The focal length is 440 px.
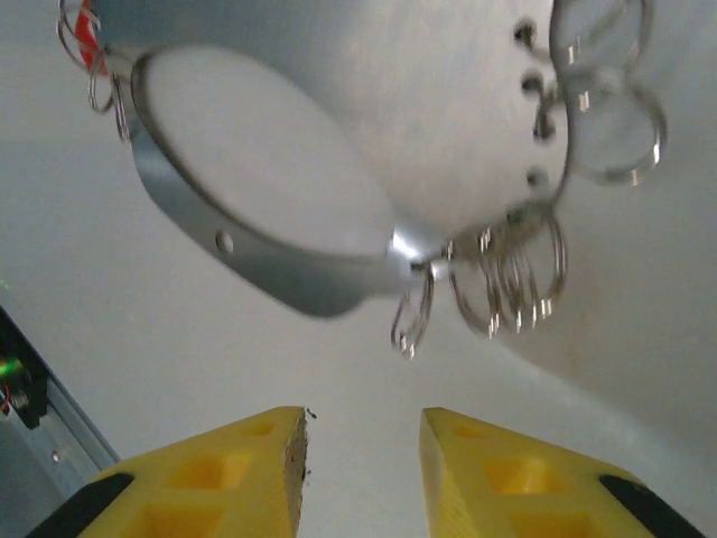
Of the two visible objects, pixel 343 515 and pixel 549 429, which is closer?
pixel 549 429

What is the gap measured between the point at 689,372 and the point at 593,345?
1.8 centimetres

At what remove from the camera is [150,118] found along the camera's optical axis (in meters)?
0.166

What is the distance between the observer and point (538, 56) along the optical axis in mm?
88

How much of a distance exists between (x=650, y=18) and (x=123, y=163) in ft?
0.605

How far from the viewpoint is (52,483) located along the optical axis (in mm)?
371

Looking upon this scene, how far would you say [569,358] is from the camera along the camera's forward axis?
0.100m

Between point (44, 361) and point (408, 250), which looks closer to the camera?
point (408, 250)

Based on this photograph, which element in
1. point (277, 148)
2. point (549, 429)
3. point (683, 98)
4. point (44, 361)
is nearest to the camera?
point (683, 98)

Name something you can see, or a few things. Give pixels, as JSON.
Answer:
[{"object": "dangling wire rings", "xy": [493, 286]}, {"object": "thin silvery metal hoop keyring", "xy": [426, 303]}]

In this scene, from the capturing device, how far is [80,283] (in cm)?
23.9

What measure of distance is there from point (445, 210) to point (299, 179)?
0.155ft

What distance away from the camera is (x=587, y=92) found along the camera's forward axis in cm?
8.5

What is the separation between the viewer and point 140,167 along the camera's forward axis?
0.578ft

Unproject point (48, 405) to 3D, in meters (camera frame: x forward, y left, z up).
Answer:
(0.326, 0.230, -0.102)

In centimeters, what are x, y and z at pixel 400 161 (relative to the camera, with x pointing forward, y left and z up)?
(11.2, -1.1, 2.7)

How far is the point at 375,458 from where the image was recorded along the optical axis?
0.144 metres

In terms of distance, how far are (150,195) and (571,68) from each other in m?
0.156
